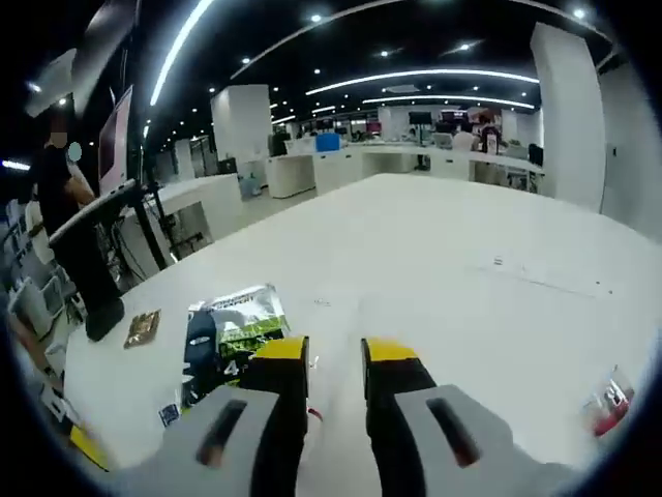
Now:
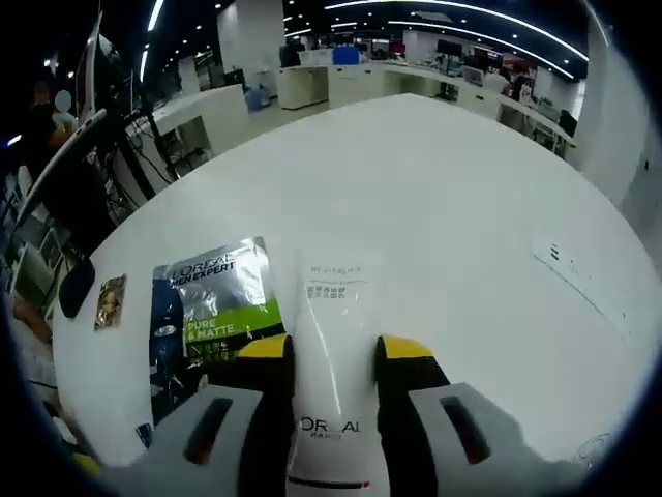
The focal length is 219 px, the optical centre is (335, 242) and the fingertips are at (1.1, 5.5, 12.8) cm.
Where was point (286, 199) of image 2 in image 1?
[287, 262]
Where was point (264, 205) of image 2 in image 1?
[272, 266]
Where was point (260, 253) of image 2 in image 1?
[272, 291]
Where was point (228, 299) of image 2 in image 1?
[251, 318]
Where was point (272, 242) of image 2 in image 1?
[280, 289]
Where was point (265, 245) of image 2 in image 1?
[275, 289]
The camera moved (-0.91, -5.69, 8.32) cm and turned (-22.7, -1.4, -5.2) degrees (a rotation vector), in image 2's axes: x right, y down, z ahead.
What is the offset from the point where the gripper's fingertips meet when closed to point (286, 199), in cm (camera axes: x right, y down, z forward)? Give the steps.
In image 1: (287, 262)
Lens distortion: small
With the camera's turn undone = (287, 262) rotated by (22.7, 1.4, 5.2) degrees = (293, 169)
Parallax in y = 169 − 199 = -30 px
Pixels from centre = 169 − 242 = -73 px
Depth = (focal length × move down − pixels from centre × move ahead) / parallax = (219 × (-5.69) − (-73) × 8.32) / (-30) = (-1246.11 − (-607.36)) / (-30) = -638.75 / (-30) = 21.3 cm
Right of the camera ≈ -5.0 cm
Down from the camera ≈ -4.3 cm
From the fingertips = (right, down, depth) − fingertips = (-5.0, -4.3, 21.3) − (1.1, 5.5, 12.8) = (-6.1, -9.8, 8.5) cm
Would closing now pinch that exact spot? no
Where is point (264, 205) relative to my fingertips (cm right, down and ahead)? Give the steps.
In image 1: (272, 266)
Lens distortion: small
With the camera's turn undone = (272, 266) rotated by (22.7, 1.4, 5.2) degrees = (277, 172)
Parallax in y = 172 − 205 = -33 px
Pixels from centre = 172 − 242 = -70 px
Depth = (focal length × move down − pixels from centre × move ahead) / parallax = (219 × (-5.69) − (-70) × 8.32) / (-33) = (-1246.11 − (-582.4)) / (-33) = -663.71 / (-33) = 20.1 cm
Right of the camera ≈ -6.9 cm
Down from the camera ≈ -3.5 cm
From the fingertips = (right, down, depth) − fingertips = (-6.9, -3.5, 20.1) − (1.1, 5.5, 12.8) = (-8.0, -9.0, 7.3) cm
Would closing now pinch that exact spot? no
